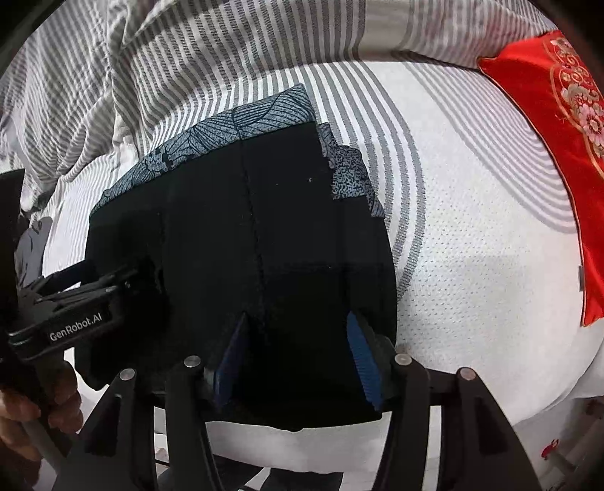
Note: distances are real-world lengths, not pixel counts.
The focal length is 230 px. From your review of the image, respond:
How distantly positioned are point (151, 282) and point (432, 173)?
9.39 inches

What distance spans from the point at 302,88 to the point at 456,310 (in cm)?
19.1

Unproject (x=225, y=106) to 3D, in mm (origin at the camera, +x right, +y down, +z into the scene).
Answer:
(-96, -200, 252)

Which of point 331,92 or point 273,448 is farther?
point 331,92

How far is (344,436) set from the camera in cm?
15.1

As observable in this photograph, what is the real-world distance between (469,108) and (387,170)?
6.61 inches

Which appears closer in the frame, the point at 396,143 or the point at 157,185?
the point at 157,185

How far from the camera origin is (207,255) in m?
0.129

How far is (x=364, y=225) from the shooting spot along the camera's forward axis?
4.80 inches

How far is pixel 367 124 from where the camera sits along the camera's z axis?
0.196 m

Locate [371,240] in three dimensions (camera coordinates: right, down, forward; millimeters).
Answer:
(40, -9, 122)

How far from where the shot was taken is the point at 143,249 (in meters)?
0.141

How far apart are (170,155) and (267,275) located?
0.113 meters

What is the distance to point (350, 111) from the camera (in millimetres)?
205

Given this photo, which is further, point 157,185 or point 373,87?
point 373,87

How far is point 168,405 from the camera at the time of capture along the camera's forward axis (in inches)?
2.06

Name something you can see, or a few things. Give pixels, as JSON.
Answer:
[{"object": "red embroidered cushion", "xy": [547, 124]}]

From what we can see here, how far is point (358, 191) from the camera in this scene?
12.5 cm
